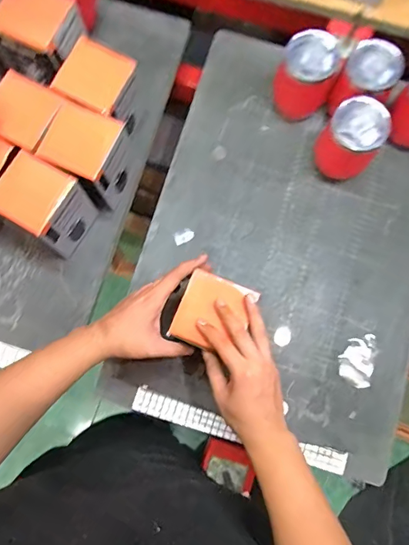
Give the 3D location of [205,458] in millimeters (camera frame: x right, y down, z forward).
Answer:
(1, 281, 628)

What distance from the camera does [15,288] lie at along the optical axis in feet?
2.160

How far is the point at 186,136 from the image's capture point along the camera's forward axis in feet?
2.300

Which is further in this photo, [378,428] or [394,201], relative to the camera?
[394,201]

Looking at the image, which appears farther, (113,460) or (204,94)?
(204,94)

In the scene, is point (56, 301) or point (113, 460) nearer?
point (113, 460)

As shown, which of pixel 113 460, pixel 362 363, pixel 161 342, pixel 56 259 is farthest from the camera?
pixel 56 259

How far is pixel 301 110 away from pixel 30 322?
1.760 ft

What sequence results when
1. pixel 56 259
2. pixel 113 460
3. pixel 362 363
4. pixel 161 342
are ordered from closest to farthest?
pixel 113 460 < pixel 161 342 < pixel 362 363 < pixel 56 259

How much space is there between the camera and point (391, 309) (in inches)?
25.70

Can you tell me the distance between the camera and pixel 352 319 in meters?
0.651

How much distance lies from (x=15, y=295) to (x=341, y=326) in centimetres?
50.7

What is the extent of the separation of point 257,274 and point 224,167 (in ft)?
0.607

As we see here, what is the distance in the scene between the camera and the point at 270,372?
48.8 centimetres

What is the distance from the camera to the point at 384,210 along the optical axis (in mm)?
682

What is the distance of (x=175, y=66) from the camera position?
747 millimetres

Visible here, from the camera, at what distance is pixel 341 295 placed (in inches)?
25.88

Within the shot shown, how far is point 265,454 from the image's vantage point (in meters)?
0.453

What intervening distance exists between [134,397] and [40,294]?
0.214 m

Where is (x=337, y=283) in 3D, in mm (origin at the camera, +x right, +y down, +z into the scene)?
(208, 17, 660)

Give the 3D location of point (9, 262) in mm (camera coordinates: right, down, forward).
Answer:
(-307, -15, 667)

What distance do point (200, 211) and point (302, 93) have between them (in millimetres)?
239

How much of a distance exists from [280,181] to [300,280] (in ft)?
0.541
